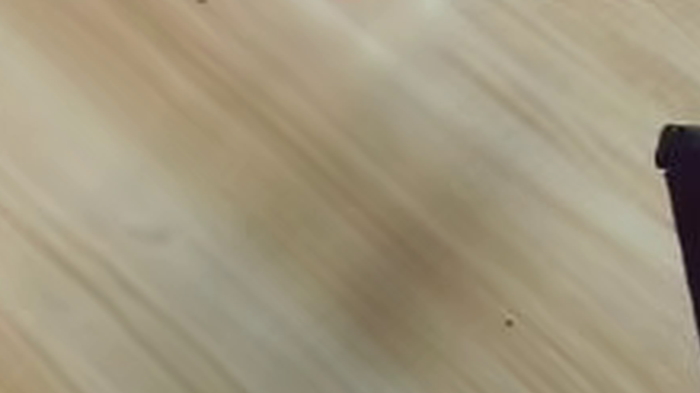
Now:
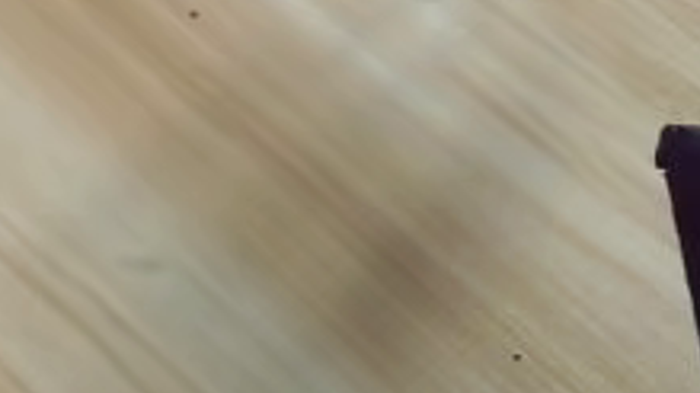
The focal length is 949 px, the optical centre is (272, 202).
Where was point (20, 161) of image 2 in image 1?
[37, 137]
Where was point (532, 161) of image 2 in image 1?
[524, 139]
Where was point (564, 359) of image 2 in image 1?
[554, 325]
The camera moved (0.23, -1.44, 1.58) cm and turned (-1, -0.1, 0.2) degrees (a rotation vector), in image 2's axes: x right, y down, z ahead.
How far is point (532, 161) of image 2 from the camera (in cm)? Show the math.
Match in image 1: (524, 139)
Lens distortion: small
Without the rotation = (524, 139) rotated by (1, 0.1, -0.2) degrees = (526, 121)
Parallax in y = 121 − 161 = -40 px
Pixels from centre = 121 − 202 = -81 px
Depth = (focal length × move down − pixels from centre × move ahead) / parallax = (949 × (-1.44) − (-81) × 1.58) / (-40) = (-1366.56 − (-127.98)) / (-40) = -1238.58 / (-40) = 31.0 cm
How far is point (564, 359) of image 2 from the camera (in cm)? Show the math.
Match in image 1: (554, 325)
Lens distortion: small
Without the rotation = (554, 325) rotated by (1, 0.1, -0.2) degrees = (556, 307)
Parallax in y = 307 − 359 = -52 px
Pixels from centre = 307 − 202 = 105 px
Depth = (focal length × move down − pixels from centre × move ahead) / parallax = (949 × (-1.44) − 105 × 1.58) / (-52) = (-1366.56 − 165.9) / (-52) = -1532.46 / (-52) = 29.5 cm
